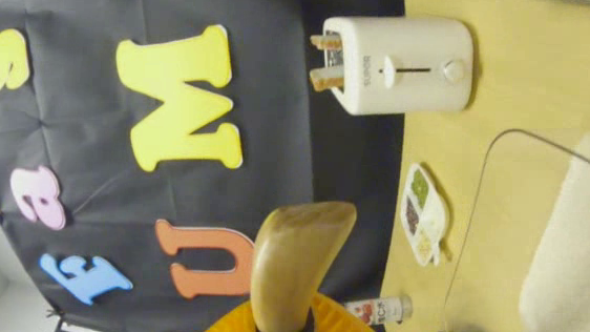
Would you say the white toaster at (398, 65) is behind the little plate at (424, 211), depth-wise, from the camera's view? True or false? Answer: False.
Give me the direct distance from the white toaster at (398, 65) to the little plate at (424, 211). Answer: About 332 mm.
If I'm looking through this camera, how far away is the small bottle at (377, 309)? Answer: About 588 mm.
